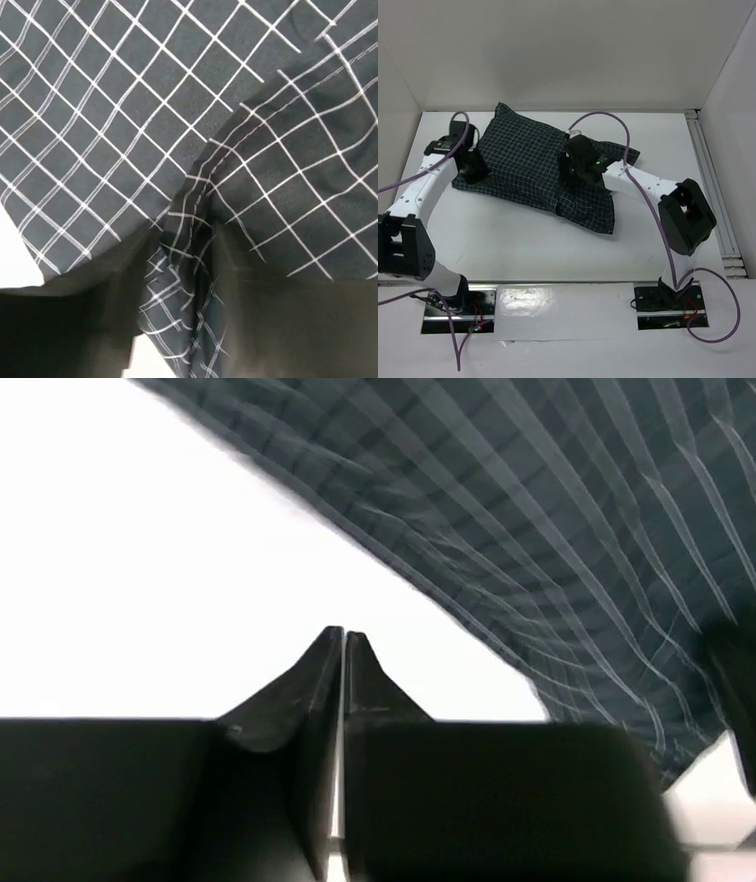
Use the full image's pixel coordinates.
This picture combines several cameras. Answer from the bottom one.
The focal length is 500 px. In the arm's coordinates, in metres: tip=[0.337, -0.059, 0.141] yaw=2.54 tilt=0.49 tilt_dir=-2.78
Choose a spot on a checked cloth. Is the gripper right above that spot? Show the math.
Checked cloth: pixel (526, 466)
Spot straight below the gripper: (281, 507)
Gap right in the picture ≈ 0.111 m
Gap up in the picture ≈ 0.024 m
Picture right, in the arm's axes = (cos(yaw), sin(yaw)) = (cos(2.54), sin(2.54)) = (-0.824, 0.566)
Picture up, in the arm's axes = (-sin(yaw), cos(yaw)) = (-0.566, -0.824)
Move = gap right × picture right + gap up × picture up = 0.111 × (-0.824, 0.566) + 0.024 × (-0.566, -0.824) = (-0.105, 0.043) m
Goal = tip + move = (0.337, -0.059) + (-0.105, 0.043) = (0.232, -0.016) m
Length of the move = √((-0.105)² + 0.043²) = 0.113 m
Lined up (within 0.02 m)? 0.113 ≥ 0.02, so no
